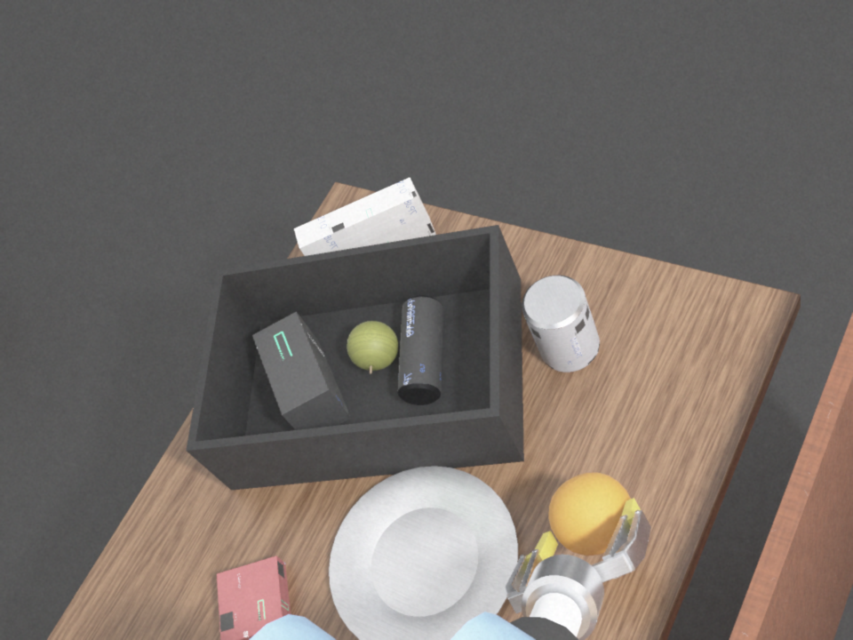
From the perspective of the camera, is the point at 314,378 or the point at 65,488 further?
the point at 65,488

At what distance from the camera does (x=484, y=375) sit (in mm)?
1310

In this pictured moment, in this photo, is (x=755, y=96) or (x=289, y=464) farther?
(x=755, y=96)

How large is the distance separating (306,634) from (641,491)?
1.754ft

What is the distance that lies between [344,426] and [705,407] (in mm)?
413

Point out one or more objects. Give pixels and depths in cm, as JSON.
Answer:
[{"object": "can", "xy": [561, 323], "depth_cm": 119.0}]

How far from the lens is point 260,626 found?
3.923ft

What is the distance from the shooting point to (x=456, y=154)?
240.7 cm

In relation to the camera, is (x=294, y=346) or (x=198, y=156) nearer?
(x=294, y=346)

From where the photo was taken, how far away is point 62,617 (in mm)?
1314

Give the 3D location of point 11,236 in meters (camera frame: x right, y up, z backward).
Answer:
(-1.075, 0.215, -2.725)

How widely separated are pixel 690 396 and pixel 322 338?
0.494 m

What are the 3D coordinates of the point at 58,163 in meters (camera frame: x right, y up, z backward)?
(-0.989, 0.421, -2.826)

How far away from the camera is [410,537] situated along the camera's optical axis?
4.015 ft

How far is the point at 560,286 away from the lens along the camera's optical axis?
1216mm

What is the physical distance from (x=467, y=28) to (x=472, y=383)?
1.535 m

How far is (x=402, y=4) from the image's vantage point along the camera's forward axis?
8.995 ft

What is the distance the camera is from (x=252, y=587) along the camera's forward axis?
1225 mm
